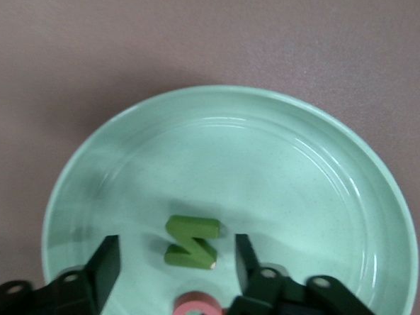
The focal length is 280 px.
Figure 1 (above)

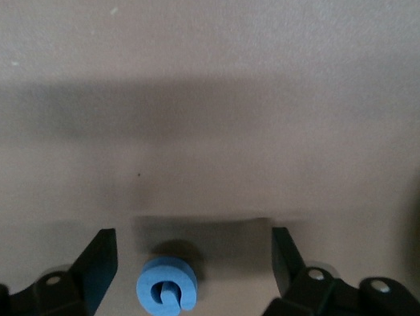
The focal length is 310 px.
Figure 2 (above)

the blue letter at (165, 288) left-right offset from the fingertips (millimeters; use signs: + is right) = -15
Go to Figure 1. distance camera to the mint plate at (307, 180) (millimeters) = 154
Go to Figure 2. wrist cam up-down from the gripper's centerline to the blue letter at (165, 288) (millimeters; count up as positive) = -25
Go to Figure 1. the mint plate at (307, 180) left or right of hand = right
